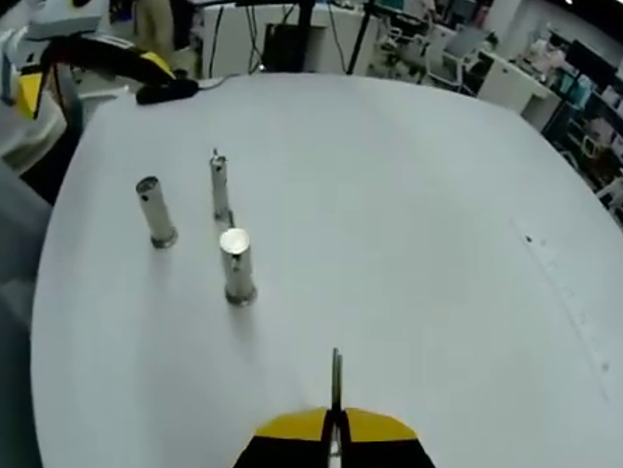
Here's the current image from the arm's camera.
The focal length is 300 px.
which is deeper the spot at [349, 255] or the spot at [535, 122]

It would be the spot at [535, 122].

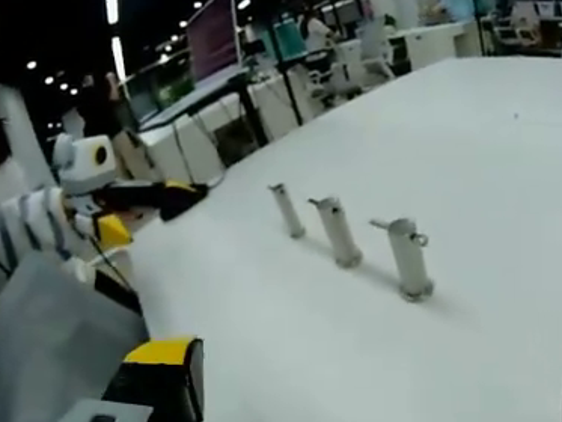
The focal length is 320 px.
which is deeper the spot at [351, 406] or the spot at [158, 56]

It would be the spot at [158, 56].

